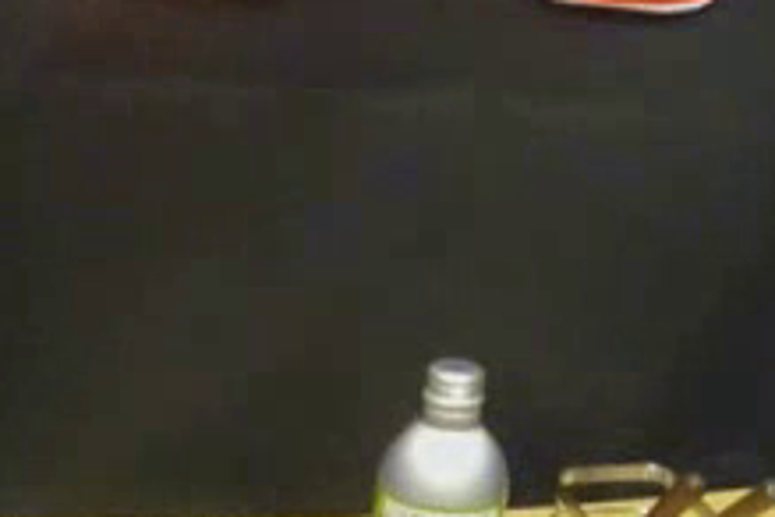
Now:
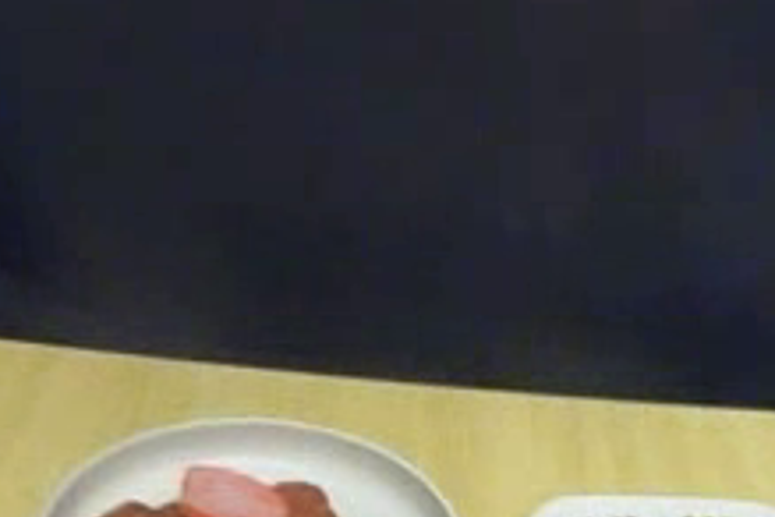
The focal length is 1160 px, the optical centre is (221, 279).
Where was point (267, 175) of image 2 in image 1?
out of view
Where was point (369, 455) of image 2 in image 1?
out of view
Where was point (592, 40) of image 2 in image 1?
out of view
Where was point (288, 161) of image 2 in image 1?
out of view
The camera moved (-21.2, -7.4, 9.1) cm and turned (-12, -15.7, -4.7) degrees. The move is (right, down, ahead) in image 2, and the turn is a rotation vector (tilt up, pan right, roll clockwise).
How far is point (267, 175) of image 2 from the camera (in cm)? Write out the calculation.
Same point in image 1: out of view, so can't triangulate
Depth ≈ 77.7 cm
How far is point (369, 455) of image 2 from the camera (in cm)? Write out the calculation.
Same point in image 1: out of view, so can't triangulate
Depth ≈ 58.1 cm
